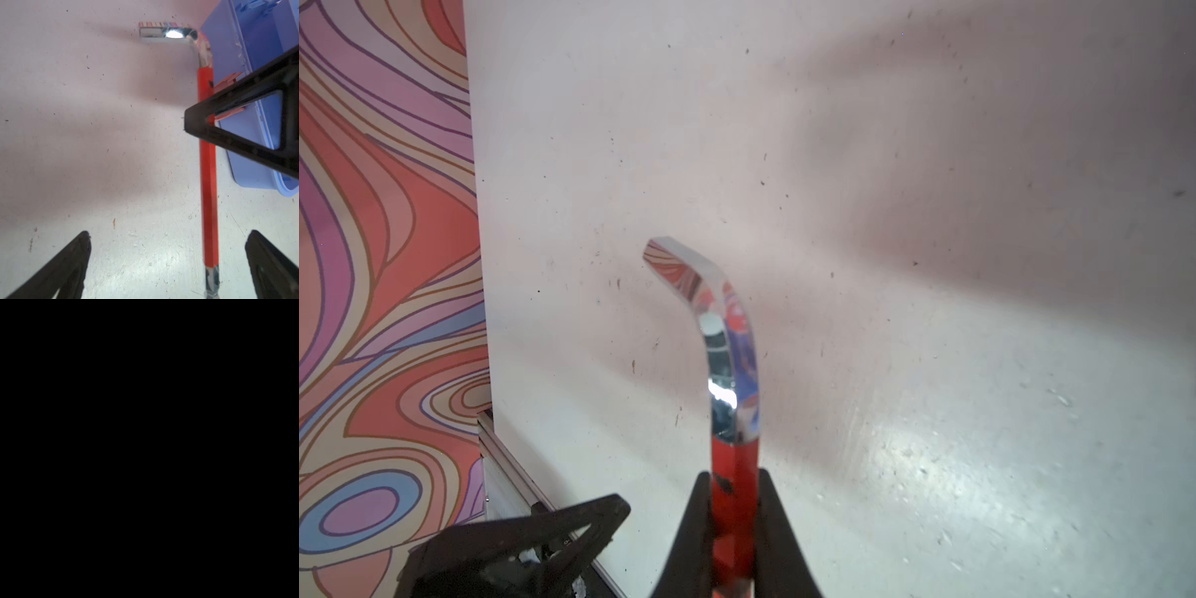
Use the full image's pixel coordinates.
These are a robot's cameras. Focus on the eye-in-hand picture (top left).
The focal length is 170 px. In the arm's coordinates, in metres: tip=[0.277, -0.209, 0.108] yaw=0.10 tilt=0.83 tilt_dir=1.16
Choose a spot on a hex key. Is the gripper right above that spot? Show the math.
Hex key: pixel (207, 166)
Going straight down, the gripper lands at: (122, 217)
Offset right in the picture ≈ 0.031 m
Offset up in the picture ≈ 0.042 m
Picture right, in the arm's axes = (cos(yaw), sin(yaw)) = (cos(0.10), sin(0.10)) = (0.995, 0.100)
Picture up, in the arm's axes = (-sin(yaw), cos(yaw)) = (-0.100, 0.995)
Move = offset right * picture right + offset up * picture up = 0.031 * (0.995, 0.100) + 0.042 * (-0.100, 0.995) = (0.027, 0.045) m
New position = tip + move = (0.277, -0.209) + (0.027, 0.045) = (0.304, -0.164) m
Length of the move = sqrt(0.027^2 + 0.045^2) = 0.052 m
Lined up (within 0.02 m)? 0.052 >= 0.02, so no
